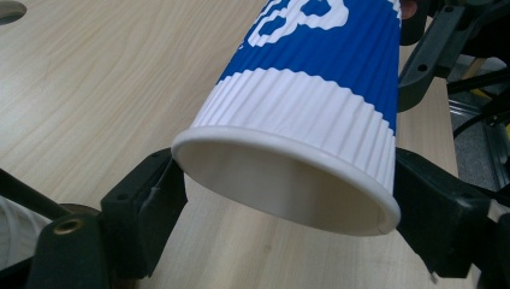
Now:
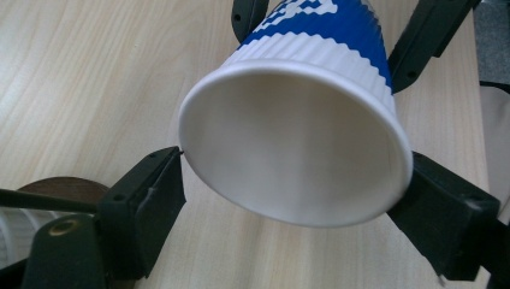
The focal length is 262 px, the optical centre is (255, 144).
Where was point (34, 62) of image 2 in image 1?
[78, 99]
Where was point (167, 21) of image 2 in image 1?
[201, 86]
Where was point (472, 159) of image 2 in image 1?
hidden
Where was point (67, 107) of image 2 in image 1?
[97, 142]
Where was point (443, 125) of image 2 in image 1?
hidden
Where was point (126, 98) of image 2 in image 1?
[152, 143]
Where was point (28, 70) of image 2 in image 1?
[71, 105]
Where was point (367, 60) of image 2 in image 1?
moved
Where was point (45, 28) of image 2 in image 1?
[96, 74]
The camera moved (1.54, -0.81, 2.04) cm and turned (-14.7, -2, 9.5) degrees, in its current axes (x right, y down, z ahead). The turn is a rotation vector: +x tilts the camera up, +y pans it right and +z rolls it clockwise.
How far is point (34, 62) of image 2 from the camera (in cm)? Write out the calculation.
Same point in image 1: (78, 99)
Lens distortion: small
Without the rotation = (78, 99) rotated by (14.7, 2, -9.5) degrees = (69, 59)
Disparity in x = 69 − 34 = 35 px
Pixels from centre = 69 − 255 = -186 px
Depth = (focal length × move right − pixels from centre × move ahead) ÷ disparity = (262 × 1.54 − (-186) × 2.04) ÷ 35 = (403.48 − (-379.44)) ÷ 35 = 782.92 ÷ 35 = 22.4 cm
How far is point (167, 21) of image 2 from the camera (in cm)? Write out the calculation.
Same point in image 1: (201, 86)
Lens distortion: small
Without the rotation = (201, 86) rotated by (14.7, 2, -9.5) degrees = (191, 21)
Disparity in x = 191 − 167 = 24 px
Pixels from centre = 191 − 255 = -64 px
Depth = (focal length × move right − pixels from centre × move ahead) ÷ disparity = (262 × 1.54 − (-64) × 2.04) ÷ 24 = (403.48 − (-130.56)) ÷ 24 = 534.04 ÷ 24 = 22.3 cm
